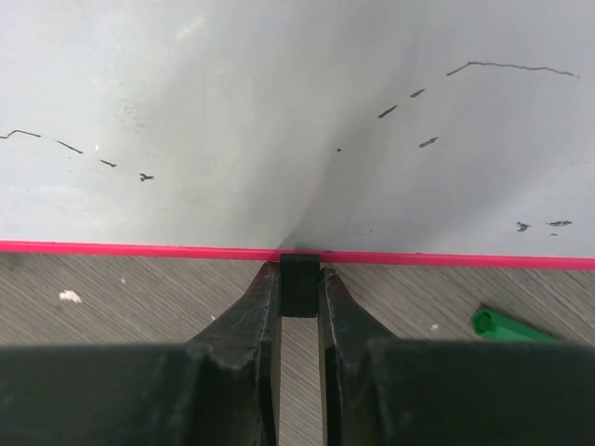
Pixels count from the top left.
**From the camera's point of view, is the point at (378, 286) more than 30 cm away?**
No.

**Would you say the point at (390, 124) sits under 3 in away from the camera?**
No.

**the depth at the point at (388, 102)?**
10.0 cm.

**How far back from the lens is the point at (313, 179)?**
12.1 cm.

